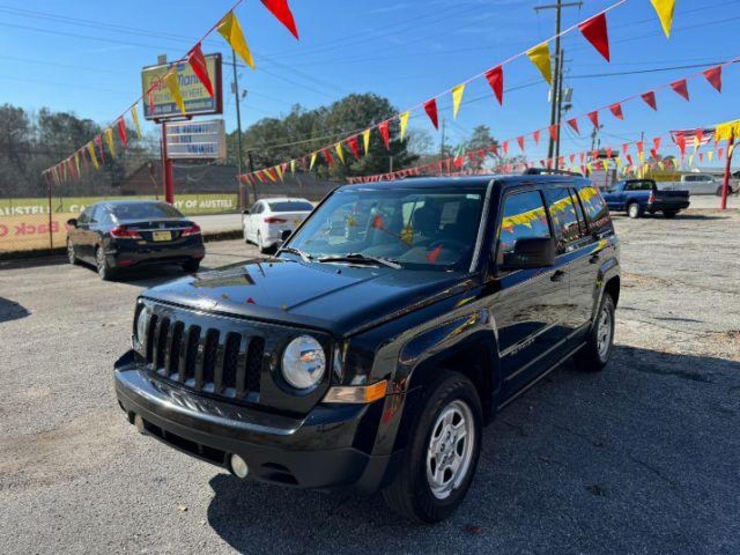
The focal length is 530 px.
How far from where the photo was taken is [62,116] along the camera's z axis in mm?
73125

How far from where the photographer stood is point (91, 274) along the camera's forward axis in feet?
35.9

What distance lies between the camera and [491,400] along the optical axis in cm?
306

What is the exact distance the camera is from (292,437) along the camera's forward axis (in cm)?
220

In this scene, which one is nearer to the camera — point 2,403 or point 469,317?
point 469,317

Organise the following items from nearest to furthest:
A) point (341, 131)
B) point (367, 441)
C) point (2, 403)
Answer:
point (367, 441), point (2, 403), point (341, 131)

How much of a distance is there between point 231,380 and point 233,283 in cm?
68

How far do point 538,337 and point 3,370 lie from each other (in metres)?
4.91

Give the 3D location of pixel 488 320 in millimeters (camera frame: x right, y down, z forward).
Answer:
(668, 242, 2998)

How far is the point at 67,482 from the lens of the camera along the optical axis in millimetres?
3156

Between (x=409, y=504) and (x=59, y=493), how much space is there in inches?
80.3

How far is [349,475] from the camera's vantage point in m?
2.25

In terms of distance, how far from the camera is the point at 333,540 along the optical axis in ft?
8.54

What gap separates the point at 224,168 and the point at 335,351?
6954cm

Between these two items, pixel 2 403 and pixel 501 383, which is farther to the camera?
pixel 2 403

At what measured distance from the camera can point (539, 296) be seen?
12.1ft

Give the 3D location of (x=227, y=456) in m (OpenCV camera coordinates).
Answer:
(-0.64, 0.81, 2.40)

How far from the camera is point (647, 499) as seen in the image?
2.96m

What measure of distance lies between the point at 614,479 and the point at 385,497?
1.51 meters

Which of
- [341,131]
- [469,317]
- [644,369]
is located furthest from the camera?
[341,131]

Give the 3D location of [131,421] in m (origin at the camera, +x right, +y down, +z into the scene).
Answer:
(-1.30, 0.79, 2.90)

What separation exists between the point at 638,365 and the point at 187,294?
4427 mm

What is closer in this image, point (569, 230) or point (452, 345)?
point (452, 345)
